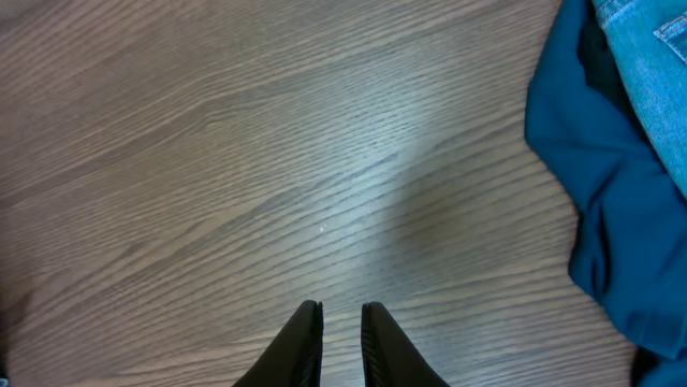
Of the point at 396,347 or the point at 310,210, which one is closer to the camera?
the point at 396,347

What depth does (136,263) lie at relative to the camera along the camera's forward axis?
0.344 metres

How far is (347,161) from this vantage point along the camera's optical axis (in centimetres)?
30.2

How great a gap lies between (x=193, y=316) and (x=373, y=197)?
210 mm

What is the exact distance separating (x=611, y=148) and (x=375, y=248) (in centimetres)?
19.2

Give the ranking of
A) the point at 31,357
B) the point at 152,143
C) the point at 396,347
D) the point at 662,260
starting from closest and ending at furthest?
1. the point at 396,347
2. the point at 662,260
3. the point at 152,143
4. the point at 31,357

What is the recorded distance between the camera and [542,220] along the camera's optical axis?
0.279 meters

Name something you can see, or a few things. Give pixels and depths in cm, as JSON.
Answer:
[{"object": "dark blue cloth", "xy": [601, 184], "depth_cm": 25.1}, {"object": "brighter light-blue denim garment", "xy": [655, 74], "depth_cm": 23.0}]

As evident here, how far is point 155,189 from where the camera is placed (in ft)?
1.098

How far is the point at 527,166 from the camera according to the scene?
27.8cm

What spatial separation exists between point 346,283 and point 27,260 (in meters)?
0.342

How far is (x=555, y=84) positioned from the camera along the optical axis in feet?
0.848

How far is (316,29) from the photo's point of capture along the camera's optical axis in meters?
0.298

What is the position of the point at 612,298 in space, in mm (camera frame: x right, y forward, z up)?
(198, 250, -77)

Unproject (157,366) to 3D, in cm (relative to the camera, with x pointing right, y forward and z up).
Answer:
(-18.5, 34.9, -17.6)

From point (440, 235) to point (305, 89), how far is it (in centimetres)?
17.1

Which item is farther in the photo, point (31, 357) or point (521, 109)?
point (31, 357)

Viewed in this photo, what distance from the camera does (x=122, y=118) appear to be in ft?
1.099
